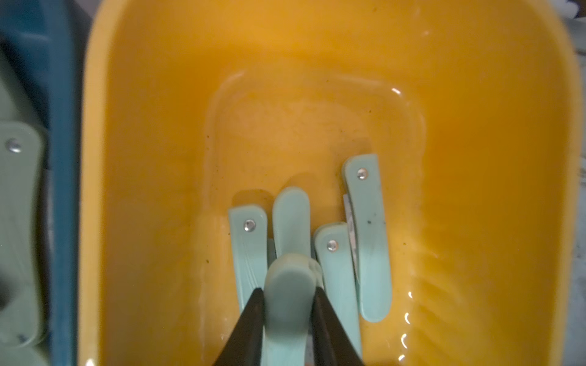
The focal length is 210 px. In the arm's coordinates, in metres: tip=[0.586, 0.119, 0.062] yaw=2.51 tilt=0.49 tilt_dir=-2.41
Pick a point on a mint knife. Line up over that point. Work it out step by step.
Mint knife: at (287, 272)
Spot straight below the gripper: (289, 299)
Gap right in the image ~ -0.002 m
Gap up in the image ~ 0.017 m
Image right, in the arm's axes = (cos(yaw), sin(yaw)) = (cos(2.51), sin(2.51)) = (-0.807, 0.590)
Image up, in the arm's axes = (-sin(yaw), cos(yaw)) = (-0.590, -0.807)
Move = gap right * image right + gap up * image up = -0.002 * (-0.807, 0.590) + 0.017 * (-0.590, -0.807) = (-0.008, -0.015) m
Target = tip + move = (0.586, 0.119) + (-0.008, -0.015) = (0.578, 0.104) m
Length of the move = sqrt((-0.008)**2 + (-0.015)**2) = 0.017 m
Already lined up (within 0.02 m)? 0.017 < 0.02, so yes
